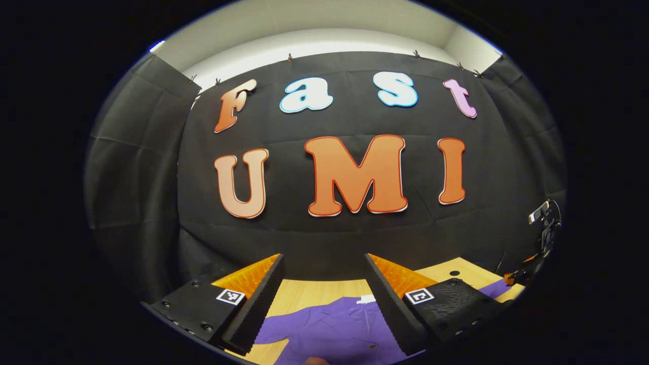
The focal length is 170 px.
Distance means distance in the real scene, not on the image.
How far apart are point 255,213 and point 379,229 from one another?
0.522m

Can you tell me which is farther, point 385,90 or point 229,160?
point 229,160

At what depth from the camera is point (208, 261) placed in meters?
0.662

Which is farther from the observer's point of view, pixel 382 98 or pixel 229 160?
pixel 229 160

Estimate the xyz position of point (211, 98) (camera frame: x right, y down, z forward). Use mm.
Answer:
(-712, -624, 680)

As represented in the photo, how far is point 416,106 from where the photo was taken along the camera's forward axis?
1.786 feet

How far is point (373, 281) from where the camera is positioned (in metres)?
0.107

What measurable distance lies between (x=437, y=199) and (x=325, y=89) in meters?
0.725

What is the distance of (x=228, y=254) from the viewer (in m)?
0.679

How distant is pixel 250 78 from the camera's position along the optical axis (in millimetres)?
653

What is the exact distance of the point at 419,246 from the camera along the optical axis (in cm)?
58.9

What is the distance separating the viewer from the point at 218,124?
67.3 cm

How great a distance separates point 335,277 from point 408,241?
376 millimetres

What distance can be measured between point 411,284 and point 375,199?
20.28 inches

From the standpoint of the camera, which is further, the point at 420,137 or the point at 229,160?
the point at 229,160

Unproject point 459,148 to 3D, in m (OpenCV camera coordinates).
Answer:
(0.602, -0.191, 0.526)

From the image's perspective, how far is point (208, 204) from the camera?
0.680 metres

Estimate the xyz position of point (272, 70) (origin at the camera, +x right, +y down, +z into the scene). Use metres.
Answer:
(-0.295, -0.729, 0.639)

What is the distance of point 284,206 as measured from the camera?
0.633 m

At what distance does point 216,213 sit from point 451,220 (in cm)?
112.7

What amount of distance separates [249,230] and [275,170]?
1.111 ft
